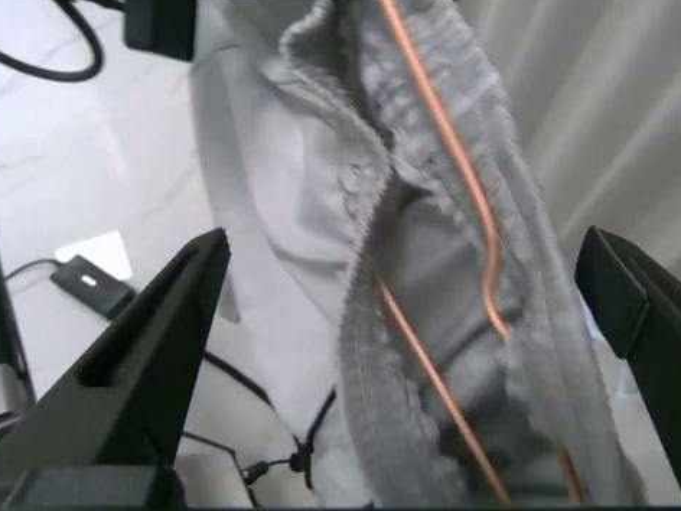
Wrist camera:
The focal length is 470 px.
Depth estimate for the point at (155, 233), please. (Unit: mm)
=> About 1406 millimetres.
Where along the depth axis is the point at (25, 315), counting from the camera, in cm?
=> Maybe 123.5 centimetres.
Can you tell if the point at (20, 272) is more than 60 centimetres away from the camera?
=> Yes.
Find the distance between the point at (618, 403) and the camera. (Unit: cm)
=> The point at (618, 403) sits about 119.9 centimetres away.
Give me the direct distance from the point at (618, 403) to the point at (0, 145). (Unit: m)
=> Estimated: 1.986 metres.
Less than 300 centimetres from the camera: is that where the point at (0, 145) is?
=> Yes.
